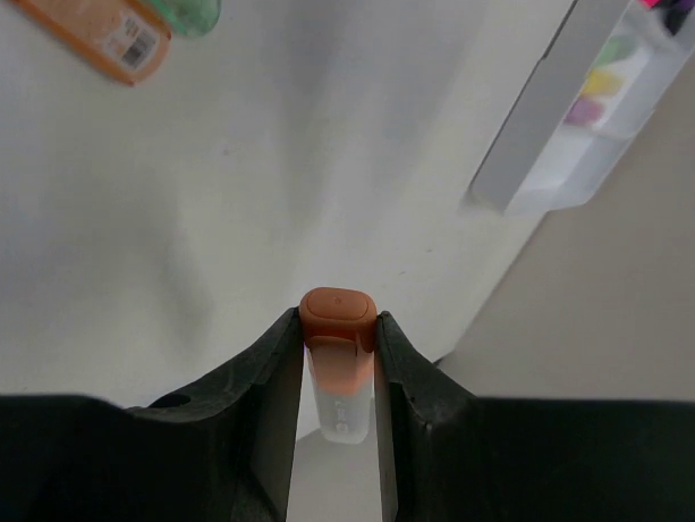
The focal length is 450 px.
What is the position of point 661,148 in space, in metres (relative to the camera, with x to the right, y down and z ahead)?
(0.393, -0.142, 0.544)

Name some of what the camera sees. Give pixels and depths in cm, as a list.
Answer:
- orange-capped marker (341, 401): 17.4 cm

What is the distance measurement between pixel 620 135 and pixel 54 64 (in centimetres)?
59.7

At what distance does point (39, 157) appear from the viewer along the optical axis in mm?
169

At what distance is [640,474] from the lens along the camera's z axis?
0.030 meters

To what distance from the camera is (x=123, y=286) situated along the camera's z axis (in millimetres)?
232

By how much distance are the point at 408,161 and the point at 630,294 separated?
0.441m

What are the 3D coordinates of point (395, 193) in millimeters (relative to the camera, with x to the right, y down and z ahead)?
(37, -53, 348)

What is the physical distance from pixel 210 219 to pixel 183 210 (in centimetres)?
1.8

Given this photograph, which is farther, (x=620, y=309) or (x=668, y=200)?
(x=620, y=309)

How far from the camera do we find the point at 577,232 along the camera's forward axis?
63.2 cm

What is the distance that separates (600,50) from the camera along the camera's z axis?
33.7 cm

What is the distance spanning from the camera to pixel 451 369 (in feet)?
2.720

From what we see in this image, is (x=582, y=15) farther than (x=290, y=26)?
Yes

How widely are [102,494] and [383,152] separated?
0.288 m

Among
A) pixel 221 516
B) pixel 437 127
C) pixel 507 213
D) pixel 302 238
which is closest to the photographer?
pixel 221 516

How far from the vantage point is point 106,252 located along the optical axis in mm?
213

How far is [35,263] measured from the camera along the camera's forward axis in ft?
0.636
